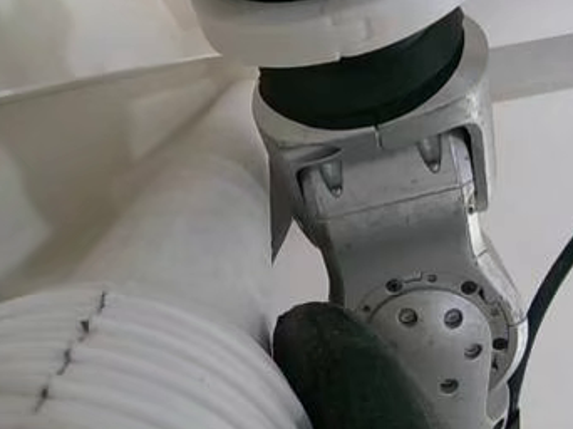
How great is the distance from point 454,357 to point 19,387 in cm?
15.9

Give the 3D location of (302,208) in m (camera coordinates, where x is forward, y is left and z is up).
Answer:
(0.189, -0.004, 0.001)

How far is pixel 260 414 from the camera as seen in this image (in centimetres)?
7.2

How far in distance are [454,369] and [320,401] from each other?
0.148 meters

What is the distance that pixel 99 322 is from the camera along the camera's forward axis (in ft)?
0.256

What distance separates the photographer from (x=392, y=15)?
0.393 ft

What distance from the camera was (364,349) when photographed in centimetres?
7.8

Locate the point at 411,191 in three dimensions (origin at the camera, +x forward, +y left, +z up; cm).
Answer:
(17.9, -3.1, 0.5)

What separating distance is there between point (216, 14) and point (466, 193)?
0.267 ft

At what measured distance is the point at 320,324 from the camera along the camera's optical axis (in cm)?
8.4

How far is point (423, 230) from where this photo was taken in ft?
0.613

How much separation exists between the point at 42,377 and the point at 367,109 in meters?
0.107

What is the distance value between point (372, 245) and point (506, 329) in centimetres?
5.0

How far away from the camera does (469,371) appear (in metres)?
0.209

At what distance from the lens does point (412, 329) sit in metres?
0.205

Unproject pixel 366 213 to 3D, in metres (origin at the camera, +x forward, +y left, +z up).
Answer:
(0.185, -0.021, 0.000)

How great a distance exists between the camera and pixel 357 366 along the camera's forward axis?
74mm
